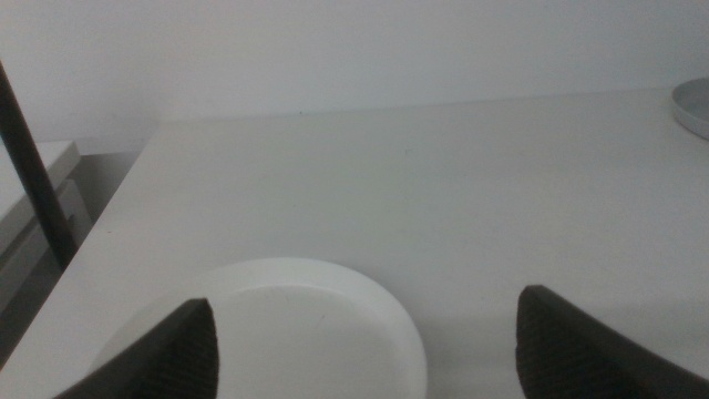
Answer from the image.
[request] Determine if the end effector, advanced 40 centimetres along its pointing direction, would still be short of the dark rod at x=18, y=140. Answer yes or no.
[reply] no
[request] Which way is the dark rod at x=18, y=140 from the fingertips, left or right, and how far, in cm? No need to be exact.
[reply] Close to 25 centimetres left.
